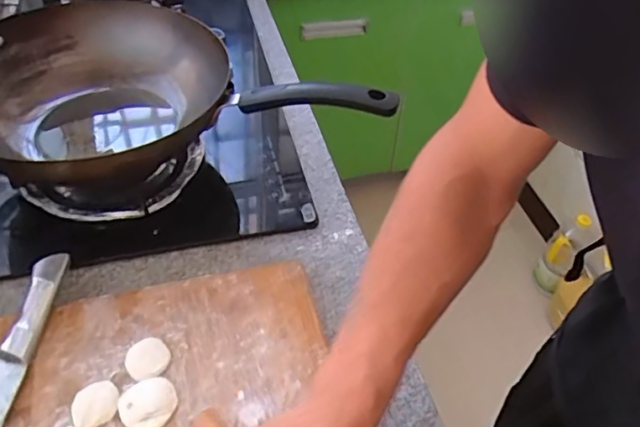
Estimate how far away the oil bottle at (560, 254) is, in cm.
150.8
